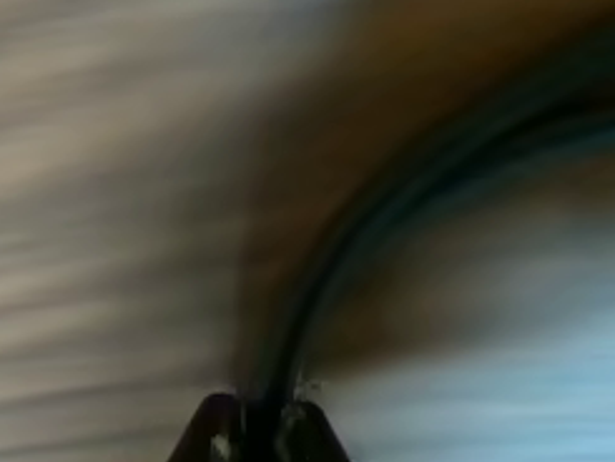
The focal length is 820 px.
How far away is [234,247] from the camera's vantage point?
3.85 inches

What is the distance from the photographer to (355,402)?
0.103m

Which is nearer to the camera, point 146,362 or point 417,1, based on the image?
point 417,1

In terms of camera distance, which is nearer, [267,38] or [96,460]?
[267,38]

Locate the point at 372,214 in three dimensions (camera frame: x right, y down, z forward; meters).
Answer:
(0.007, -0.002, 0.091)

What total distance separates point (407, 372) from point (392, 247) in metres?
0.017

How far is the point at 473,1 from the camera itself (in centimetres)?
7.9

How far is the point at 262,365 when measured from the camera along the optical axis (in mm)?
104

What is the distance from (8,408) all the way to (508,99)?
0.271ft

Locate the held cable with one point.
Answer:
[518,116]

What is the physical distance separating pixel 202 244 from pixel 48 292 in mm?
24

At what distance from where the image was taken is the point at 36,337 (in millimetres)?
111

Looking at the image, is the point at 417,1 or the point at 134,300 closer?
the point at 417,1

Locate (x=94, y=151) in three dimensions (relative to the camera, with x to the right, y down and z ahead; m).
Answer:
(-0.026, -0.010, 0.097)

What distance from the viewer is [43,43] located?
92 millimetres

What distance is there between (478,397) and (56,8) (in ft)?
0.218

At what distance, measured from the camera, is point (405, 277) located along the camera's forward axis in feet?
0.309

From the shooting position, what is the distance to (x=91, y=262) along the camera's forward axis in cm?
10.4
